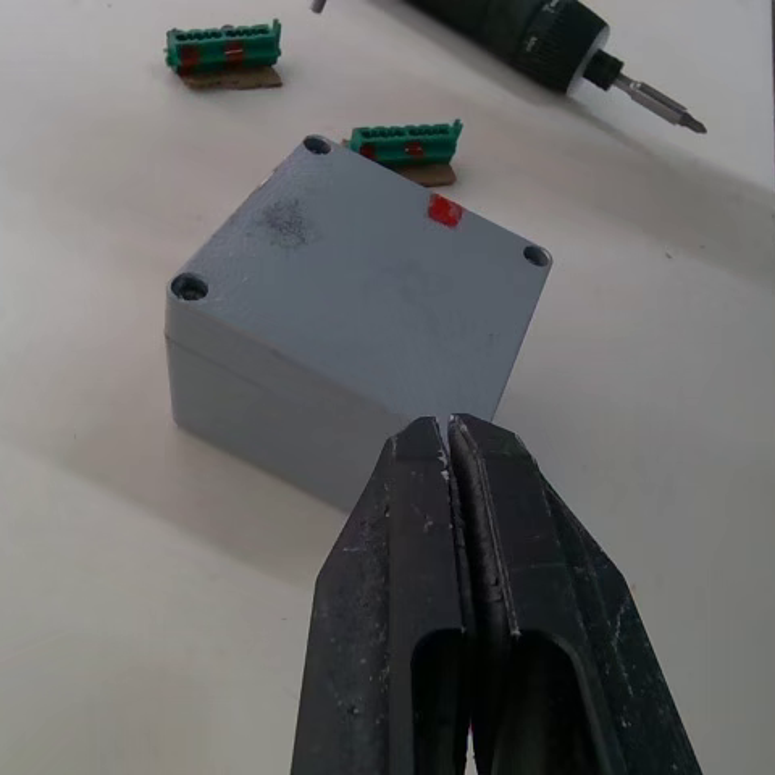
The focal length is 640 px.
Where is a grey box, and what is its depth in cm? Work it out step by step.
Position in the image: (354, 305)
Opposite edges: (196, 254), (496, 404)
Apparent span = sqrt((496 - 196)^2 + (404 - 254)^2) = 335 px
Physical span ≈ 7.6 cm
Distance = focal length * physical span / apparent span = 640 * 7.6 / 335 = 14.5 cm
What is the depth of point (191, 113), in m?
0.250
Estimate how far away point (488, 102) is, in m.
0.308
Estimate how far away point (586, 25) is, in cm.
30.1
